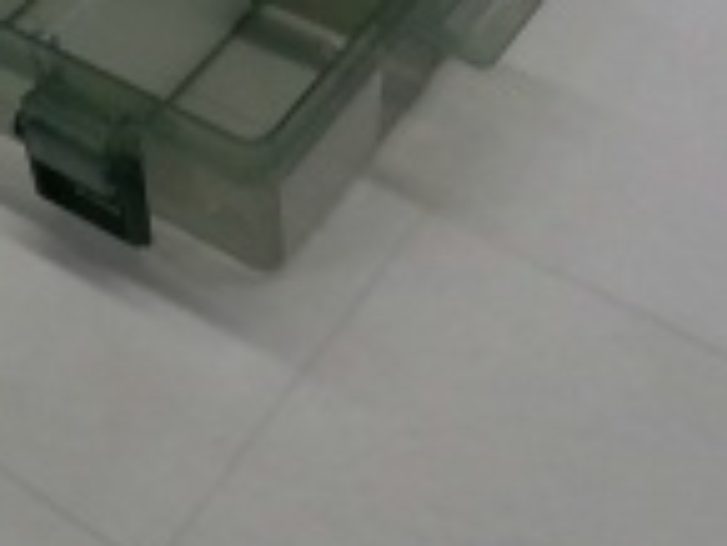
The 3D distance between the surface at (549, 222) and the surface at (368, 262) comes to 38 mm.
The 3D distance between the surface at (97, 483) and the surface at (188, 358) comes to 30 mm.
The 3D distance between the surface at (699, 57) and the surface at (193, 32) comes to 112 mm.
Comparing the surface at (493, 398) with the surface at (193, 32), the object at greater depth is the surface at (193, 32).
